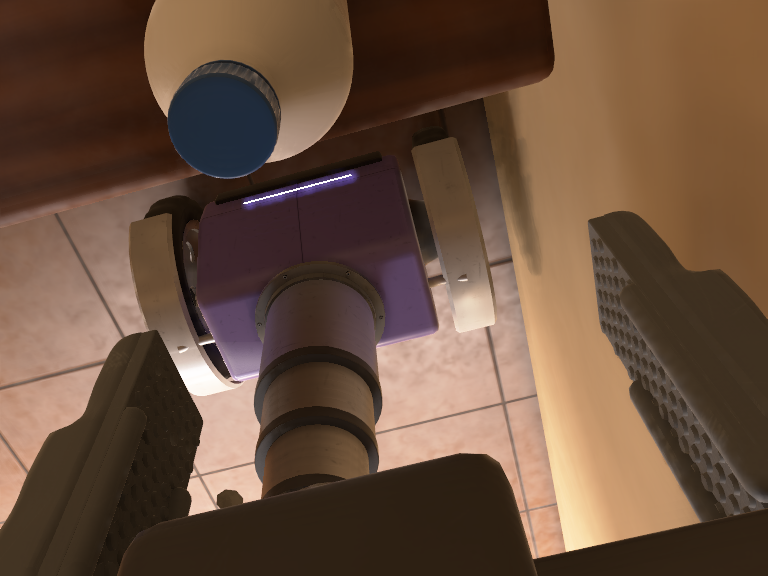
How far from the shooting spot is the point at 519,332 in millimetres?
1564

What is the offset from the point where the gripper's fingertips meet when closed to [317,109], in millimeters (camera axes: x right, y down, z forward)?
(-26, -79, 119)

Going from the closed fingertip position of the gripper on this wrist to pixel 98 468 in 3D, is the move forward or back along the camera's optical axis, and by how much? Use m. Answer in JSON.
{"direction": "back", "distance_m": 0.041}

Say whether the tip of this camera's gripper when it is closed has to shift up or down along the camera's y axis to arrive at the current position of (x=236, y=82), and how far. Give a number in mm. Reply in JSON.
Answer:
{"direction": "up", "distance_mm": 70}

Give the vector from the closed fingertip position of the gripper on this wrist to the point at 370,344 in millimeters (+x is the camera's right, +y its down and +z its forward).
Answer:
(-18, 68, 791)

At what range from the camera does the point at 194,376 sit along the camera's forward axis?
1142 millimetres

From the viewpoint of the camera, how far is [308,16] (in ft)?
0.871

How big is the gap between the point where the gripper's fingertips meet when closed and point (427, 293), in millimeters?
911

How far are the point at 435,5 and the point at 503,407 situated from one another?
1.331 m

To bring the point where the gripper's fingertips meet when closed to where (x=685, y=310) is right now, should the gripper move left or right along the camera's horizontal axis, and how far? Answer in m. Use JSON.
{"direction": "right", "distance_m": 0.048}

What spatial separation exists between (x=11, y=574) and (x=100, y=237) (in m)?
1.386

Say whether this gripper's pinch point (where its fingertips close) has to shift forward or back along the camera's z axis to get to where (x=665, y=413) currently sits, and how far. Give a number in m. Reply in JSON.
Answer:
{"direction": "back", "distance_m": 0.035}

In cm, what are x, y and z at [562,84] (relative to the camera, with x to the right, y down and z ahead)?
(17.5, -19.9, 68.9)

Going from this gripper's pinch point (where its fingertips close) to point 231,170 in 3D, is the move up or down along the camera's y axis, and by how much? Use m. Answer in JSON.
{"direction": "up", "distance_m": 0.046}

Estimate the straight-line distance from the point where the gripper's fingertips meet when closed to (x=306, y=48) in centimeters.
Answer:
14.5

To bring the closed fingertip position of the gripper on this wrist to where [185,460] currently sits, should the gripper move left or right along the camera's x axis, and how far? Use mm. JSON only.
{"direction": "left", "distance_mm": 43}

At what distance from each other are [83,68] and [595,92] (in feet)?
1.292

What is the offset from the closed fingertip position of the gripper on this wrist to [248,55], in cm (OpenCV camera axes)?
(-4.6, -8.8, 8.3)

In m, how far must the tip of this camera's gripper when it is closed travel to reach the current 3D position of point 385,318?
0.924

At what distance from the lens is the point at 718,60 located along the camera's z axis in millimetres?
360
